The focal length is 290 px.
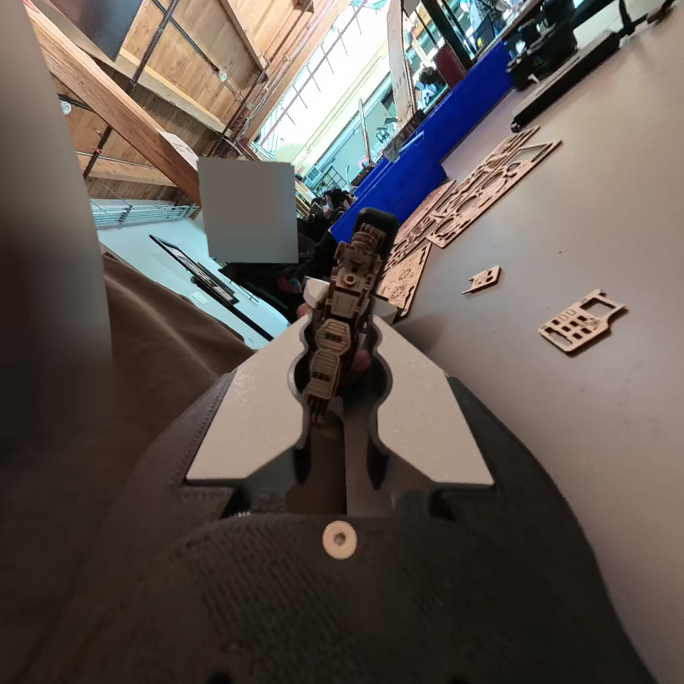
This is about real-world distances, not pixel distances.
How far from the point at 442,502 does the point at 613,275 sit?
186 millimetres

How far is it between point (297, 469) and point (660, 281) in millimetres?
196

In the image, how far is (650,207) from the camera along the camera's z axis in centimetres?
17.8

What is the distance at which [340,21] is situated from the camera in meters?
4.902

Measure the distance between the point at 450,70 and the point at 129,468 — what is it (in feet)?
4.362

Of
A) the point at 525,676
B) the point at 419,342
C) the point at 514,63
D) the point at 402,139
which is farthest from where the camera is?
the point at 402,139

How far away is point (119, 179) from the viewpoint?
3.651 meters

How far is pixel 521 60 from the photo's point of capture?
0.598 meters

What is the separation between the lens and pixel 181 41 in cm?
338.8

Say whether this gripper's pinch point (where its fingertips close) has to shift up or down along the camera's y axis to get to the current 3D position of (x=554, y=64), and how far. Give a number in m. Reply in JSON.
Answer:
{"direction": "up", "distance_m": 0.519}

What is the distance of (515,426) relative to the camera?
0.496 ft

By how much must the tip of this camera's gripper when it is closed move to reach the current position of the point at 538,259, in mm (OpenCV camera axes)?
(154, -50, 73)

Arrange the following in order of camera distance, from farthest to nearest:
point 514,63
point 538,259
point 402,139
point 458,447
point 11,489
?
point 402,139
point 514,63
point 538,259
point 11,489
point 458,447

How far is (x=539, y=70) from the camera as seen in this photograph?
58.1 centimetres

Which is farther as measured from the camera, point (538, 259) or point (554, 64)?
point (554, 64)

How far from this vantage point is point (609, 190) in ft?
0.709

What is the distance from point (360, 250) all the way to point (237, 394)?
0.325ft

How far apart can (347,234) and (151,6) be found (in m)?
4.184

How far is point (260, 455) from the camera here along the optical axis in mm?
68

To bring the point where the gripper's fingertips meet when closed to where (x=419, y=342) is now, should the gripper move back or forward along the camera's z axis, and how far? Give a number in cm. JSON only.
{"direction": "forward", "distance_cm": 12.3}

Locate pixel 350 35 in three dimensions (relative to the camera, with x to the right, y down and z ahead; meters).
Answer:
(0.144, -5.274, 4.931)

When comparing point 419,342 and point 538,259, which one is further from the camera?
point 419,342

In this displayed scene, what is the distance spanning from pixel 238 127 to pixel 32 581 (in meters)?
6.385

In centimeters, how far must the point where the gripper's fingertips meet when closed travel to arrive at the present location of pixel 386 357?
5.7

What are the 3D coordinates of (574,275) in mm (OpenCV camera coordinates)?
(152, -43, 188)

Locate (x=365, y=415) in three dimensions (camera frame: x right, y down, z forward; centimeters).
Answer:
(2.1, 6.8, 26.2)
